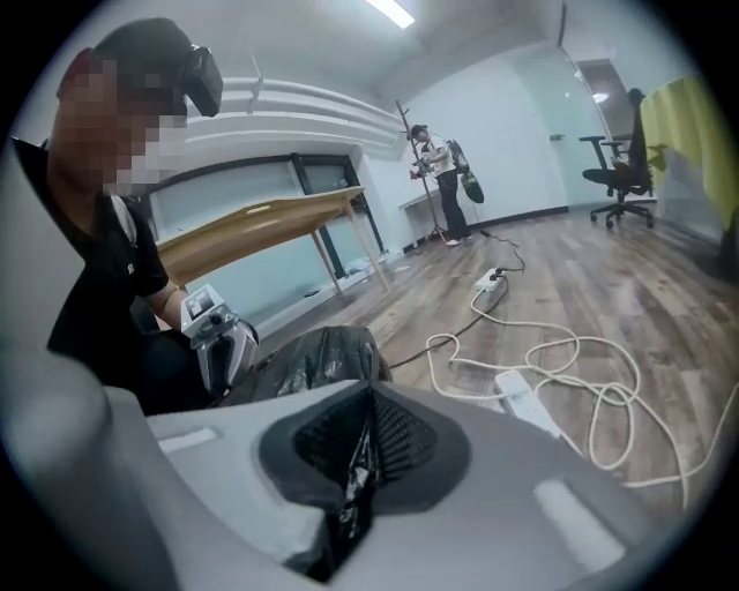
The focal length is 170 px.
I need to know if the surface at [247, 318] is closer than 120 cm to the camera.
No.
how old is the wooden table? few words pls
Can't tell from the photo.
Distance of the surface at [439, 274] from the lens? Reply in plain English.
Depth: 123 cm.
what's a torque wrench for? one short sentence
It tightens bolts and nuts to a set torque.
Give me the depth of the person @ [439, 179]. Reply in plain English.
About 183 cm.
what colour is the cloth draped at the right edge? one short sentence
The cloth is yellow-green.
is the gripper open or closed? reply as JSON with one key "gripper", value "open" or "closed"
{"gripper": "closed"}
